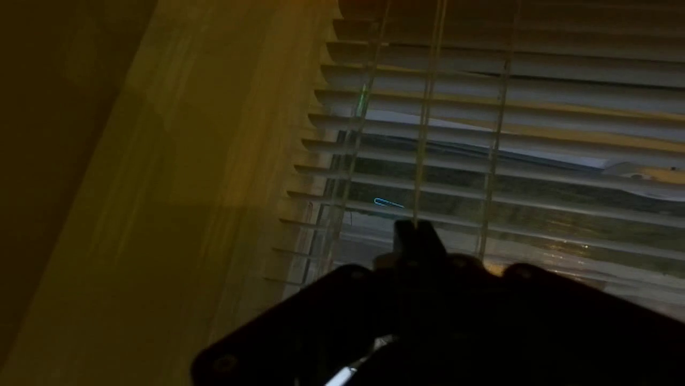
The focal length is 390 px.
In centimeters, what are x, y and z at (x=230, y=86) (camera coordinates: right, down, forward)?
(-7.3, -7.0, 25.2)

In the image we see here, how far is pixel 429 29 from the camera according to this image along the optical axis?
0.28 m

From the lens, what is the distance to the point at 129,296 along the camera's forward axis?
217 millimetres

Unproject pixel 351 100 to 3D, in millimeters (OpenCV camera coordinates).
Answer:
(5, -68, 283)

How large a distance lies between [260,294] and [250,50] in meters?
0.16

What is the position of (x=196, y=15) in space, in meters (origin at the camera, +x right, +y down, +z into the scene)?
(-0.099, -0.119, 0.261)

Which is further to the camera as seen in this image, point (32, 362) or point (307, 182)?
point (307, 182)

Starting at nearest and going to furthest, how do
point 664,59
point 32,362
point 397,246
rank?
point 397,246, point 32,362, point 664,59

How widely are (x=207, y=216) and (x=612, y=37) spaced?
0.946ft

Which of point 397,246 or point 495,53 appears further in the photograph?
point 495,53

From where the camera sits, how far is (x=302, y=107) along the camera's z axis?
10.70 inches

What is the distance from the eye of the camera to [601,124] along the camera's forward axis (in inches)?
11.06

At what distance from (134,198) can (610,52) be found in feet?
1.05

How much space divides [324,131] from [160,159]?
0.355 feet

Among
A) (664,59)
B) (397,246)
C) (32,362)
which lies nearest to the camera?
(397,246)

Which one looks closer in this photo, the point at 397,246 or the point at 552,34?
the point at 397,246

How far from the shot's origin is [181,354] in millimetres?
217

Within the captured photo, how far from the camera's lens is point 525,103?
11.45 inches

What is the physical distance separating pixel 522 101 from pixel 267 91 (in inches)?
7.24

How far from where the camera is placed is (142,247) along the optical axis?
0.733 feet

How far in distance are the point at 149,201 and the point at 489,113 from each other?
23.6 centimetres

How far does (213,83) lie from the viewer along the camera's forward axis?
0.25 m

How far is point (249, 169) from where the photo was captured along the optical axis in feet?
0.80
